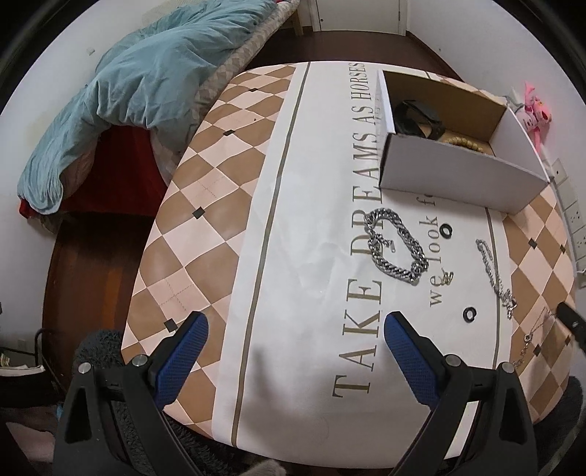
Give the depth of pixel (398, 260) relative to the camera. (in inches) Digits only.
6.7
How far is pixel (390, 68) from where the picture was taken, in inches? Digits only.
11.0
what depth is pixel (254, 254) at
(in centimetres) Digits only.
19.3
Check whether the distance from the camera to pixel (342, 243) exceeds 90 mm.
yes
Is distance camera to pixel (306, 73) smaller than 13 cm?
no
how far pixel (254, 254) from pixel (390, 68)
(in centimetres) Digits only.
40.0
